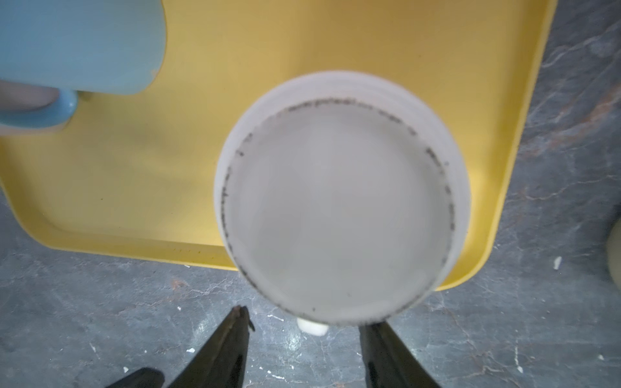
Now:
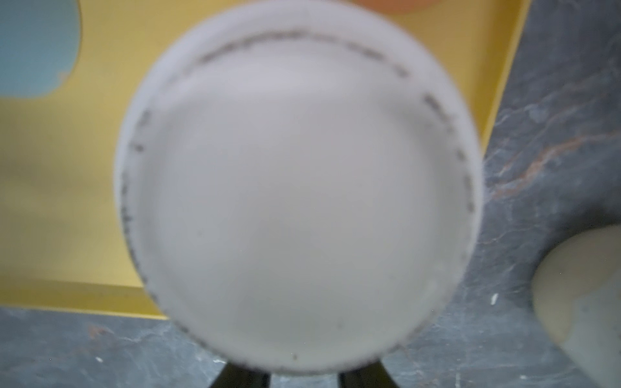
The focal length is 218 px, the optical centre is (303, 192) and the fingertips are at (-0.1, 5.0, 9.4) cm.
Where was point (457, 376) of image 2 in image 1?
[516, 350]
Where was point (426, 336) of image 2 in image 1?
[475, 301]
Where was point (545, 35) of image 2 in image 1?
out of view
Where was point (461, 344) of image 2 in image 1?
[518, 314]
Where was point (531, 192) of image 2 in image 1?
[599, 137]
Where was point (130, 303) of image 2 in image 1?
[201, 257]
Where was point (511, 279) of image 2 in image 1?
[579, 240]
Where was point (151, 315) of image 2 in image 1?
[219, 266]
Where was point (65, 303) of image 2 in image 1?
[156, 255]
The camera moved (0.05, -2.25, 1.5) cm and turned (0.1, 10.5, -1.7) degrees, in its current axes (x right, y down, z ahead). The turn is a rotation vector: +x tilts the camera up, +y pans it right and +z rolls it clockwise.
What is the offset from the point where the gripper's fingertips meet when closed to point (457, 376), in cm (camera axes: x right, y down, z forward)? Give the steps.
Match in image 1: (516, 350)
Lens distortion: small
Without the rotation = (516, 350) rotated by (-0.1, -10.5, 1.7) degrees = (445, 334)
Shift in y = 334 - 376 = -42 px
Pixels from centre = 334 - 192 = 142 px
Depth = (focal length · move down - pixels from centre · move ahead) / shift = (218 · (-2.25) - 142 · 1.5) / (-42) = (-490.5 - 213) / (-42) = -703.5 / (-42) = 16.8 cm
Right of the camera ≈ 12.0 cm
Down from the camera ≈ 13.4 cm
From the fingertips = (right, down, depth) - fingertips = (12.0, 13.4, 16.8) - (-0.1, 5.0, 9.4) = (12.1, 8.4, 7.4) cm
Between the fingers? no
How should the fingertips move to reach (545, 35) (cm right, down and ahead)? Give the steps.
Match in image 1: out of view, so can't triangulate
Depth by eye ≈ 10.4 cm
Right of the camera ≈ 11.6 cm
Down from the camera ≈ -7.1 cm
From the fingertips = (right, down, depth) - fingertips = (11.6, -7.1, 10.4) - (-0.1, 5.0, 9.4) = (11.7, -12.1, 1.0) cm
Between the fingers? no
